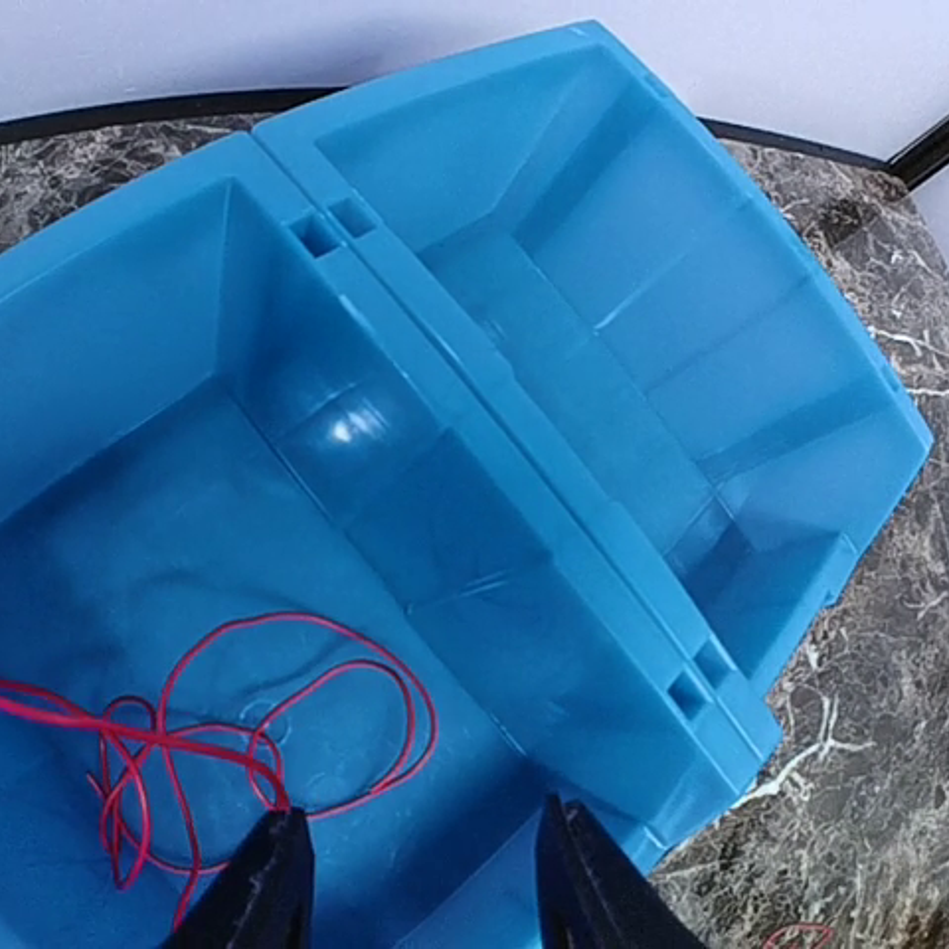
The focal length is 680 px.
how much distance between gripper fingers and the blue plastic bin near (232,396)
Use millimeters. 184 mm
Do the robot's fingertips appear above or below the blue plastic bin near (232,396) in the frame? below
